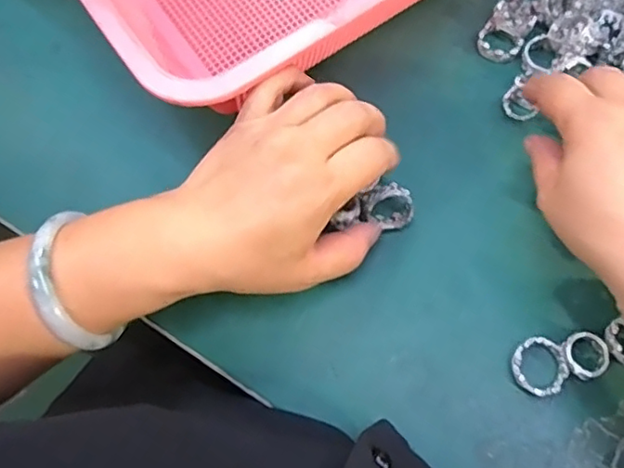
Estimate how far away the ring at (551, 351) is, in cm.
30.7
